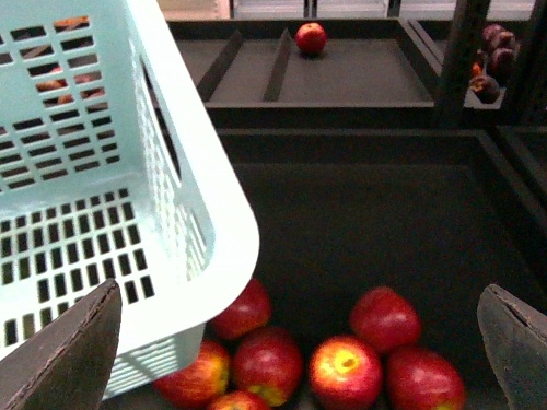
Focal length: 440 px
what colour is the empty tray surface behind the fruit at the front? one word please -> black
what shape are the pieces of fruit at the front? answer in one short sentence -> they're round.
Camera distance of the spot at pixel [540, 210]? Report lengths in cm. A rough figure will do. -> ~67 cm
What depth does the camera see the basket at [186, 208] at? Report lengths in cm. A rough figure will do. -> ~24 cm
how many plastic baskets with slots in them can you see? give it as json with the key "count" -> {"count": 1}
